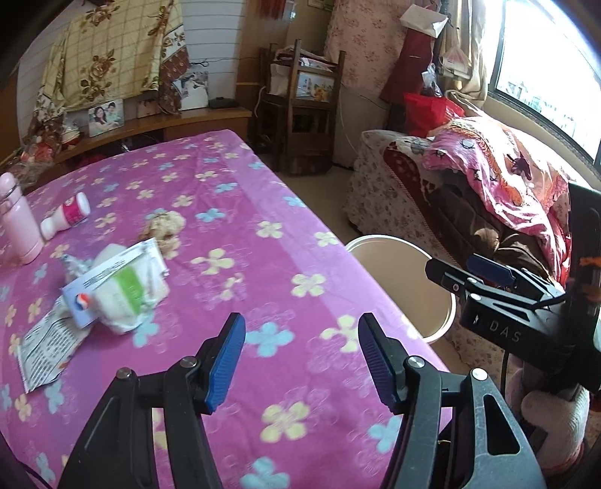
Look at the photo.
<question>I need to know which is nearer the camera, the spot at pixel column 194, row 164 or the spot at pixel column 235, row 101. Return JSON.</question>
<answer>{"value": "spot at pixel column 194, row 164"}</answer>
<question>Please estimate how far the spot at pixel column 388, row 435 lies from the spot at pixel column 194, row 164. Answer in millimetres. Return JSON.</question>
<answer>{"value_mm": 579}</answer>
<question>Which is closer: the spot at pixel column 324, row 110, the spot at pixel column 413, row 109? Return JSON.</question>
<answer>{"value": "spot at pixel column 413, row 109"}</answer>
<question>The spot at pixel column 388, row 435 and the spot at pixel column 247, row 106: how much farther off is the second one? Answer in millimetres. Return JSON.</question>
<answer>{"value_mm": 1268}</answer>
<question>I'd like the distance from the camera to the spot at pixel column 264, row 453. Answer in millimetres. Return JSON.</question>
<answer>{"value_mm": 133}</answer>
